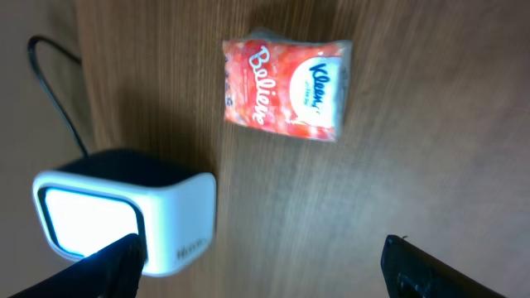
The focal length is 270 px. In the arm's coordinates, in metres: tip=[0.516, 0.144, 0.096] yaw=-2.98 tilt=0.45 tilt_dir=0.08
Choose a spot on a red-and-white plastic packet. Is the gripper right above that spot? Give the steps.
Red-and-white plastic packet: pixel (286, 74)
Going straight down, the gripper lands at: (333, 144)
Error right in the picture ≈ -0.021 m
Error up in the picture ≈ 0.049 m
Picture right, in the arm's axes = (cos(yaw), sin(yaw)) = (cos(-2.98), sin(-2.98)) = (-0.987, -0.161)
Picture up, in the arm's axes = (-sin(yaw), cos(yaw)) = (0.161, -0.987)
Move = error right · picture right + error up · picture up = -0.021 · (-0.987, -0.161) + 0.049 · (0.161, -0.987) = (0.029, -0.045) m
New position = tip + move = (0.516, 0.144) + (0.029, -0.045) = (0.545, 0.099) m
Length of the move = √(0.029² + (-0.045)²) = 0.054 m
Lined up (within 0.02 m)? 0.054 ≥ 0.02, so no
